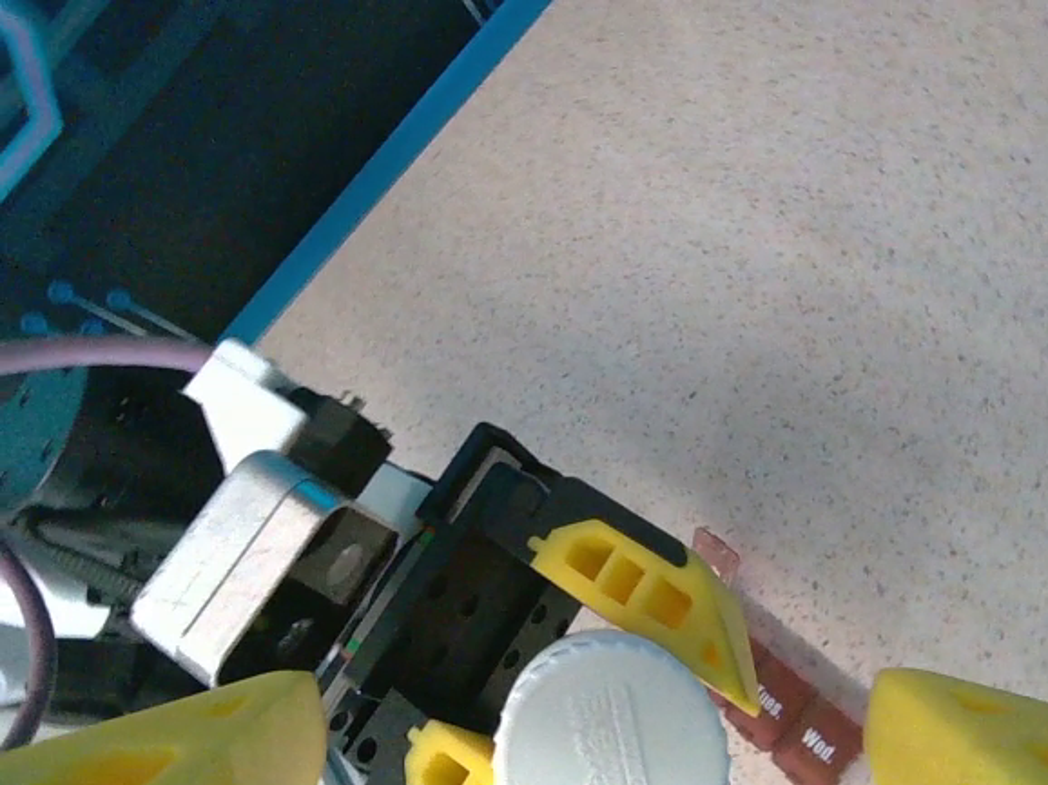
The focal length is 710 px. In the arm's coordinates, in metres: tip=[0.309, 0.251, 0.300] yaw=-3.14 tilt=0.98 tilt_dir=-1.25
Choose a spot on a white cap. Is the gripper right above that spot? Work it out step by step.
White cap: at (610, 765)
Spot straight below the gripper: (680, 723)
Error right in the picture ≈ -0.012 m
Error up in the picture ≈ -0.006 m
Picture right, in the arm's axes = (cos(yaw), sin(yaw)) = (cos(-3.14), sin(-3.14)) = (-1.000, -0.002)
Picture up, in the arm's axes = (-sin(yaw), cos(yaw)) = (0.002, -1.000)
Move = error right * picture right + error up * picture up = -0.012 * (-1.000, -0.002) + (-0.006) * (0.002, -1.000) = (0.012, 0.006) m
New position = tip + move = (0.309, 0.251) + (0.012, 0.006) = (0.321, 0.257) m
Length of the move = sqrt(0.012^2 + 0.006^2) = 0.013 m
Lined up (within 0.02 m)? 0.013 < 0.02, so yes
